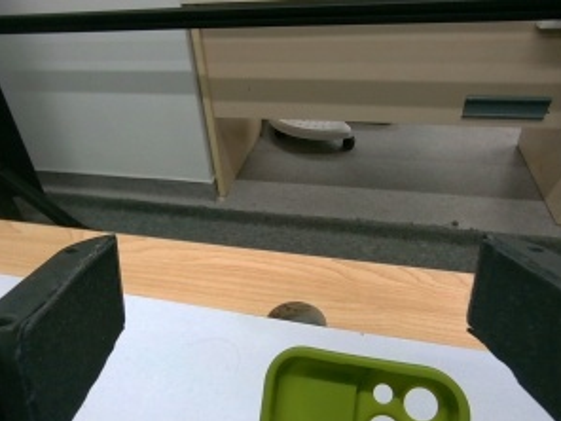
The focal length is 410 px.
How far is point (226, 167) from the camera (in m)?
1.603
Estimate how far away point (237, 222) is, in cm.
149.7
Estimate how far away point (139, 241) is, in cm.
43.8
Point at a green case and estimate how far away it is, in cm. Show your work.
Pixel: (338, 393)
Edge pixels: (264, 401), (467, 401)
Apparent span = 467 - 264 = 203 px
Real span ≈ 7.6 cm
Depth = focal length · real span / apparent span = 410 · 7.6 / 203 = 15.3 cm
